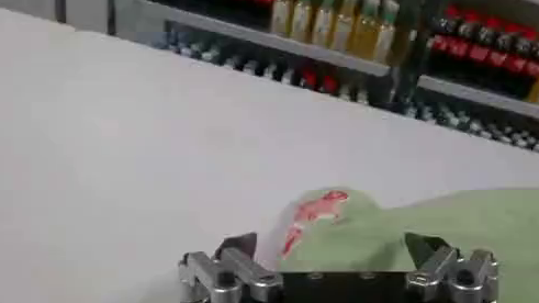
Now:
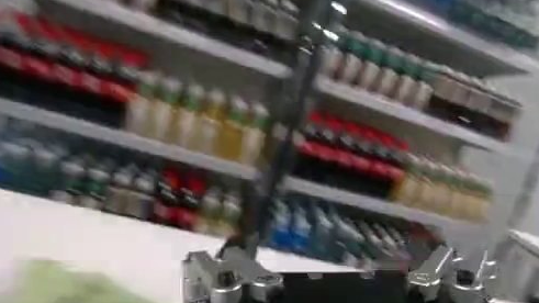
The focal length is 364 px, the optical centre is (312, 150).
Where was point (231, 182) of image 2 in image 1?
[362, 80]
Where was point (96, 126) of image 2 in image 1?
[244, 28]
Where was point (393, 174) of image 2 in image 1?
[533, 71]
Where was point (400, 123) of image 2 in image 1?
out of view
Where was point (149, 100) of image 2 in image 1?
[289, 1]
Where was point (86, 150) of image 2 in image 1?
[234, 53]
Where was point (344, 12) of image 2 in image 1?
out of view
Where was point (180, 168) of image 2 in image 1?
[316, 67]
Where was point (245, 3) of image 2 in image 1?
out of view
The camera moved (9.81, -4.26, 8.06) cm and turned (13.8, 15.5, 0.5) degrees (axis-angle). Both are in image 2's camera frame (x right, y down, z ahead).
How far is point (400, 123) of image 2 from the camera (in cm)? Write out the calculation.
Match in image 1: out of view, so can't triangulate
Depth ≈ 166.5 cm
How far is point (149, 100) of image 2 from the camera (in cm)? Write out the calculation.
Match in image 1: (289, 1)
Lens distortion: small
Without the rotation = (289, 1) rotated by (-13.8, -15.5, -0.5) degrees = (190, 92)
Shift in x = 190 - 149 = 41 px
Pixels from centre = 190 - 312 = -122 px
Depth = (focal length × move right - pixels from centre × move ahead) / shift = (364 × 9.81 - (-122) × 8.06) / 41 = (3570.84 - (-983.32)) / 41 = 4554.16 / 41 = 111.1 cm
